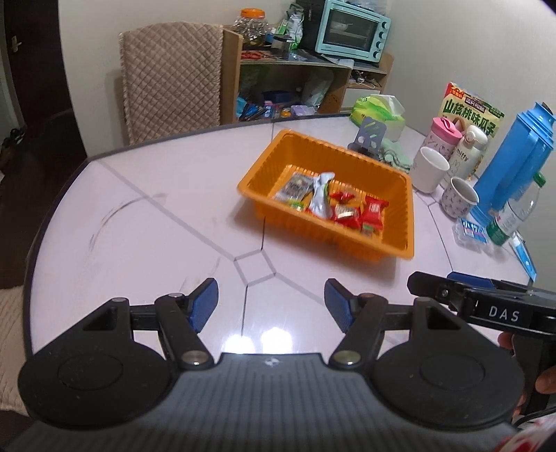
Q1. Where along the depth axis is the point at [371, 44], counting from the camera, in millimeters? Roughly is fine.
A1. 1106

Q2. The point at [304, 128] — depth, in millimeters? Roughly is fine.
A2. 656

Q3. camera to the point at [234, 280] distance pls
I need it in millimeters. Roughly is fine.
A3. 352

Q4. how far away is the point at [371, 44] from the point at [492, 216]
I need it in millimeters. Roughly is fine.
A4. 1142

